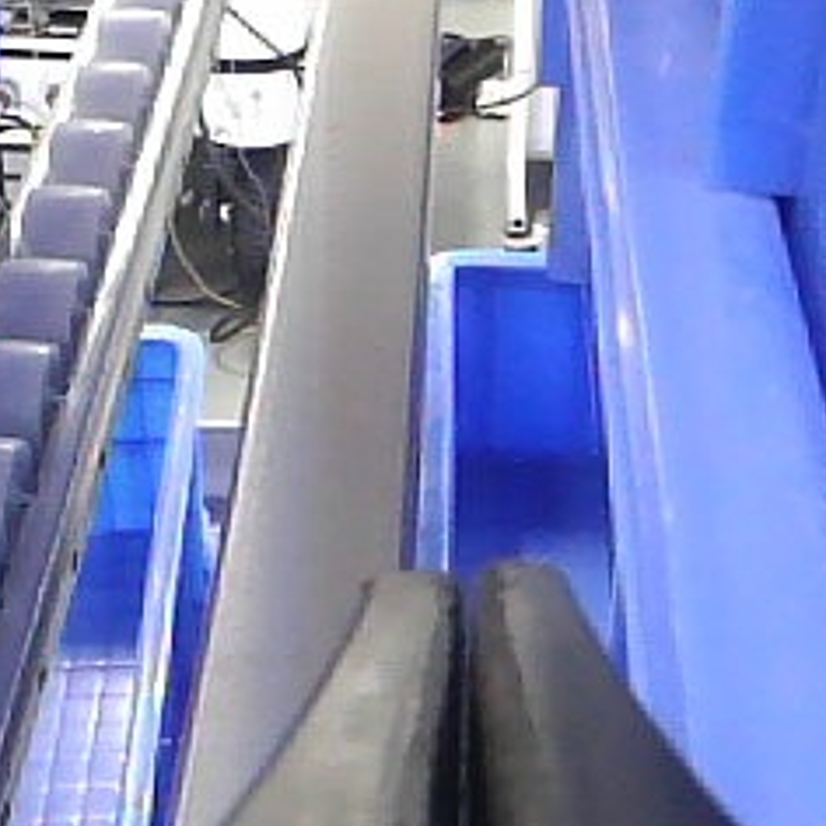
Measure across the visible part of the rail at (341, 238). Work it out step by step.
Real size ≈ 4.5 cm
Edges: (278, 228), (426, 253)
Apparent size = √((426 - 278)² + (253 - 228)²) = 150 px
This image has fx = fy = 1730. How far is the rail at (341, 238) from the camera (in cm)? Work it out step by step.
Depth = focal length × real size / apparent size = 1730 × 4.5 / 150 = 51.9 cm
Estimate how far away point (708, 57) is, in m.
0.246
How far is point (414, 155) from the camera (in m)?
0.520
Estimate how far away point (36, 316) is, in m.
0.460
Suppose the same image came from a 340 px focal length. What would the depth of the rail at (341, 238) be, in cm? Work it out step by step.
Depth = focal length × real size / apparent size = 340 × 4.5 / 150 = 10.2 cm
